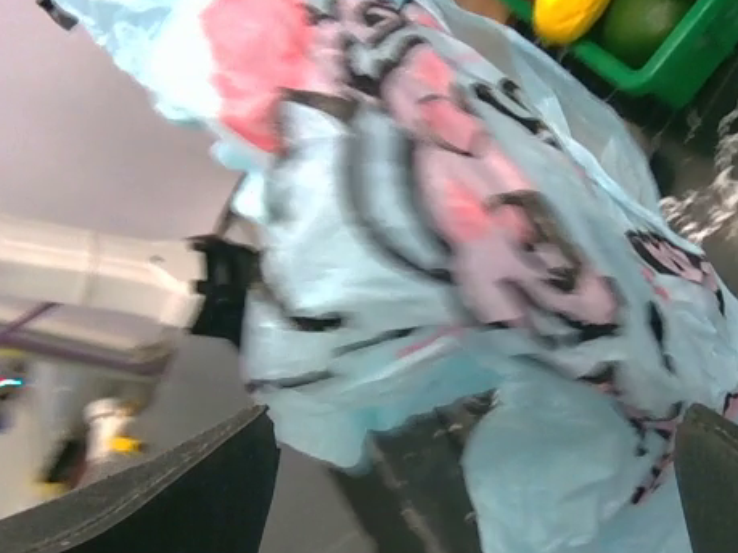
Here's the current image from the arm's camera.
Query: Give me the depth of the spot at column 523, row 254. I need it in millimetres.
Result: Approximately 167mm.
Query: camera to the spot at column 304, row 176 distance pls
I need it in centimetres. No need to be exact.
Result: Close to 17cm.
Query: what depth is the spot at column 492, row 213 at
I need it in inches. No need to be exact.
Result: About 7in from the camera.
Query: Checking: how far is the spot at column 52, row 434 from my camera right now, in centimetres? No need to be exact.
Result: The depth is 112cm.
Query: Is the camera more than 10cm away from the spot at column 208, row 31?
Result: yes
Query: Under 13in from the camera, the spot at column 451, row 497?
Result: no
